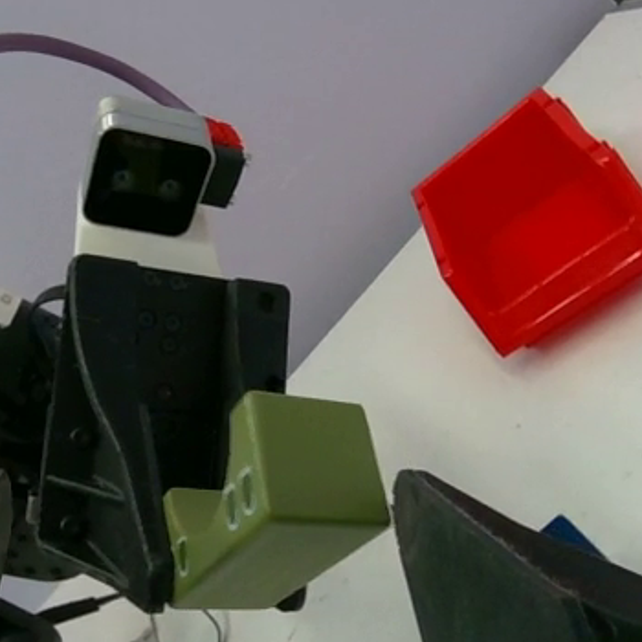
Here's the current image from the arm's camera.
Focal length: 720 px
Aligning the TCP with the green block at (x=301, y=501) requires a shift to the right.
